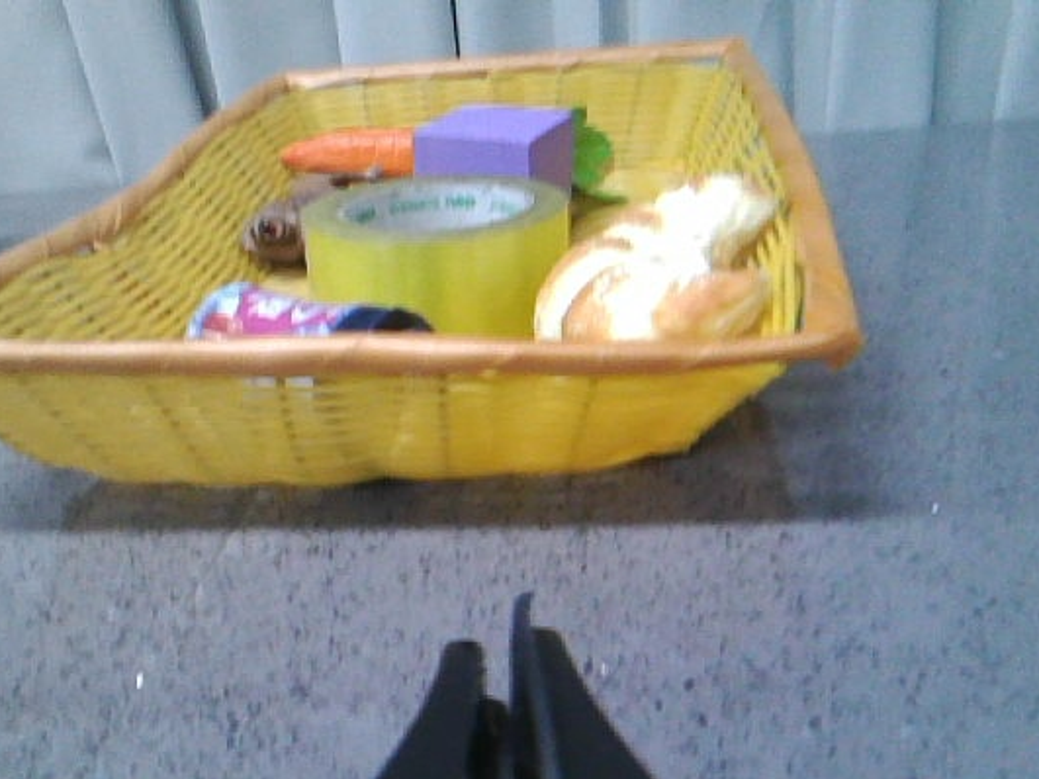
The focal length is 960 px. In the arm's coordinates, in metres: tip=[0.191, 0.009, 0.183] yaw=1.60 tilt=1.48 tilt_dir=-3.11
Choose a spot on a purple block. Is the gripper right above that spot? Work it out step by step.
Purple block: pixel (478, 137)
Spot straight below the gripper: below the picture
Gap right in the picture ~ -0.006 m
Gap up in the picture ~ 0.367 m
Picture right, in the arm's axes = (cos(yaw), sin(yaw)) = (cos(1.60), sin(1.60)) = (-0.029, 1.000)
Picture up, in the arm's axes = (-sin(yaw), cos(yaw)) = (-1.000, -0.029)
Move = gap right * picture right + gap up * picture up = -0.006 * (-0.029, 1.000) + 0.367 * (-1.000, -0.029) = (-0.367, -0.017) m
Target = tip + move = (0.191, 0.009) + (-0.367, -0.017) = (-0.176, -0.008) m
Distance to move = sqrt((-0.367)**2 + (-0.017)**2) = 0.367 m
Lined up (within 0.02 m)? 0.367 >= 0.02, so no
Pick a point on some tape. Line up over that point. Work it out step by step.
Tape: pixel (456, 249)
Spot straight below the gripper: below the picture
Gap right in the picture ~ -0.016 m
Gap up in the picture ~ 0.263 m
Picture right, in the arm's axes = (cos(yaw), sin(yaw)) = (cos(1.60), sin(1.60)) = (-0.029, 1.000)
Picture up, in the arm's axes = (-sin(yaw), cos(yaw)) = (-1.000, -0.029)
Move = gap right * picture right + gap up * picture up = -0.016 * (-0.029, 1.000) + 0.263 * (-1.000, -0.029) = (-0.263, -0.024) m
Target = tip + move = (0.191, 0.009) + (-0.263, -0.024) = (-0.072, -0.015) m
Distance to move = sqrt((-0.263)**2 + (-0.024)**2) = 0.264 m
Already lined up (within 0.02 m)? 0.264 >= 0.02, so no
